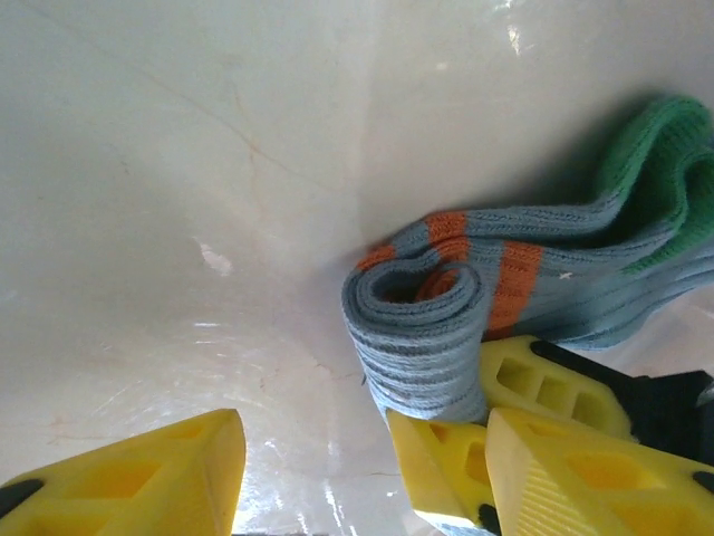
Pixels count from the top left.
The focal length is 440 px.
<question>you're the gripper. is the grey sock at (431, 317) less than 7 cm from your fingertips? Write 1 for yes and 0 for no.</question>
<answer>1</answer>
